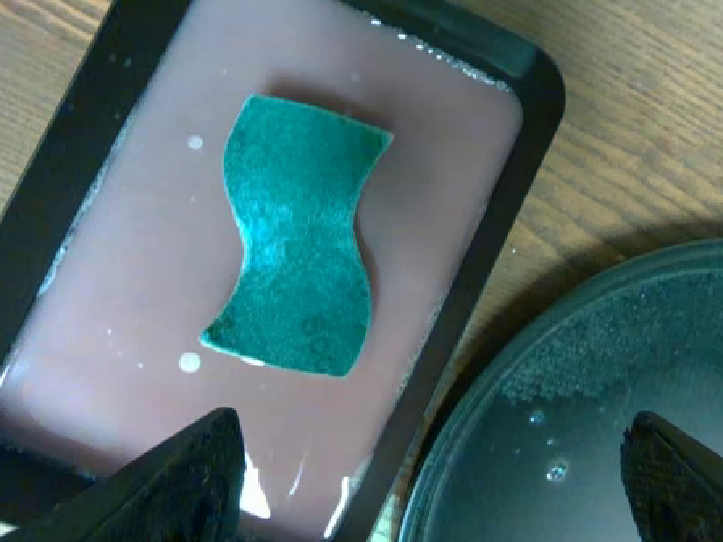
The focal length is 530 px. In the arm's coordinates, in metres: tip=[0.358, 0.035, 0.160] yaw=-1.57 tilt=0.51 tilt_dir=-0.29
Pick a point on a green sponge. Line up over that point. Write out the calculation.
Green sponge: at (304, 152)
Where the gripper would land: (379, 330)
Error right in the picture: about -0.036 m
Error up in the picture: about 0.080 m
Picture right, in the arm's axes = (cos(yaw), sin(yaw)) = (cos(-1.57), sin(-1.57)) = (0.001, -1.000)
Picture up, in the arm's axes = (-sin(yaw), cos(yaw)) = (1.000, 0.001)
Move = error right * picture right + error up * picture up = -0.036 * (0.001, -1.000) + 0.080 * (1.000, 0.001) = (0.080, 0.036) m
Goal = tip + move = (0.358, 0.035) + (0.080, 0.036) = (0.438, 0.071) m
Distance to move = sqrt(0.080^2 + 0.036^2) = 0.088 m
Lined up already (within 0.02 m)? 0.088 >= 0.02, so no
